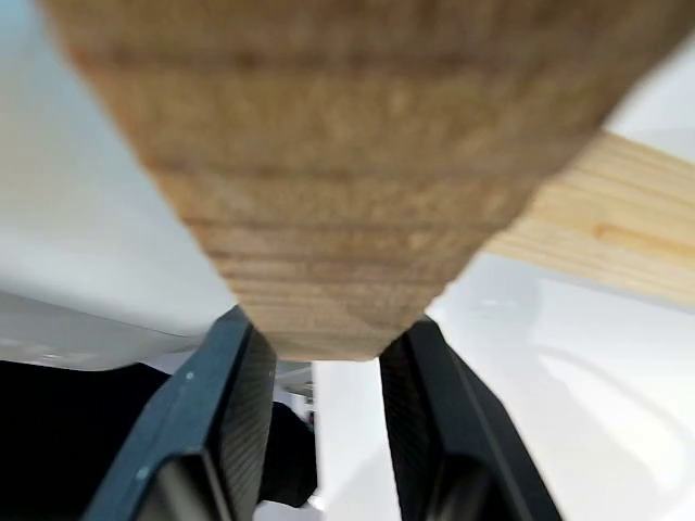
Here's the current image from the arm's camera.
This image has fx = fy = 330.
Measured in 3D, the distance from the spot at pixel (x=250, y=150) to the spot at pixel (x=416, y=35) is 1.5 cm.
Seen from the camera, the spot at pixel (x=416, y=35) lies at a depth of 2.1 cm.
Measured from the camera, the closer of the spot at pixel (x=457, y=371) and the spot at pixel (x=250, y=150) is the spot at pixel (x=250, y=150).
From the spot at pixel (x=450, y=50) to the spot at pixel (x=237, y=124) it is 1.6 cm.
Looking at the spot at pixel (x=264, y=166) and the spot at pixel (x=434, y=356), what sits nearer the lens is the spot at pixel (x=264, y=166).
The image puts the spot at pixel (x=450, y=50) at a depth of 2.2 cm.
In this image, the depth of the spot at pixel (x=237, y=124) is roughly 2.6 cm.
